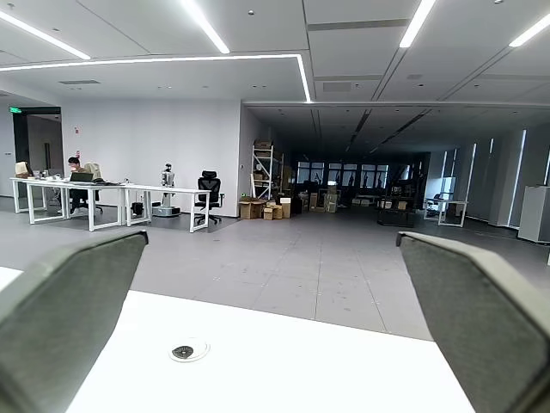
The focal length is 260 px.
How much distance separates the camera from the spot at (x=66, y=400), in centimetres? Digits only. -> 6.2
I need to know which of the spot at (x=207, y=376) and the spot at (x=103, y=282) is farther from the camera. -> spot at (x=207, y=376)
How far is the spot at (x=192, y=326) away from the spot at (x=207, y=376), in centimetres? Digits only. -> 11.7
Let me know the depth of the spot at (x=307, y=374). Report lengths in centimetres. Digits only. -> 34.4
